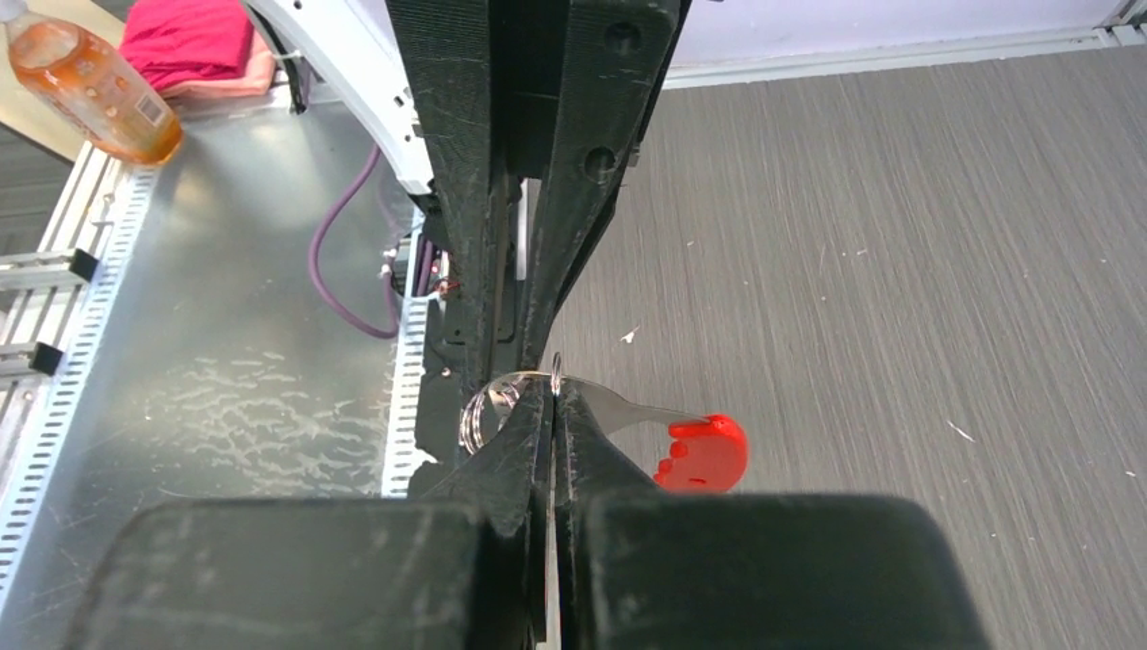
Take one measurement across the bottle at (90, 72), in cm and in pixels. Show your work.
Physical span ≈ 9.3 cm
Edges: (58, 111), (113, 46)
Span in pixels = √((113 - 58)² + (111 - 46)²) = 85 px
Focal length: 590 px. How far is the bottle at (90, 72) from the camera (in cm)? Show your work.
Depth = focal length × physical span / span in pixels = 590 × 9.3 / 85 = 64.6 cm
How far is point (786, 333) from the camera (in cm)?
54.6
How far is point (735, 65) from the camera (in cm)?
71.1
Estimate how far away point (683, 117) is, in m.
0.672
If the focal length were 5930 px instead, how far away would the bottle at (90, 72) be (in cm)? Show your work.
Depth = focal length × physical span / span in pixels = 5930 × 9.3 / 85 = 648.8 cm
